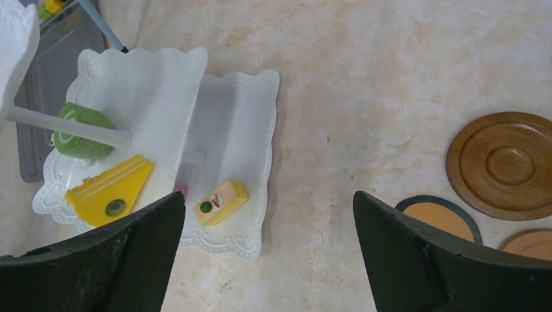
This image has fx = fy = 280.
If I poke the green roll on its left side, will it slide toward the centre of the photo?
yes
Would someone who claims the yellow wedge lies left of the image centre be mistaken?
no
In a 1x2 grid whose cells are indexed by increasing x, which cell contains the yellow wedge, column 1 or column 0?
column 0
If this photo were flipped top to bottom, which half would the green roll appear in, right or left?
left
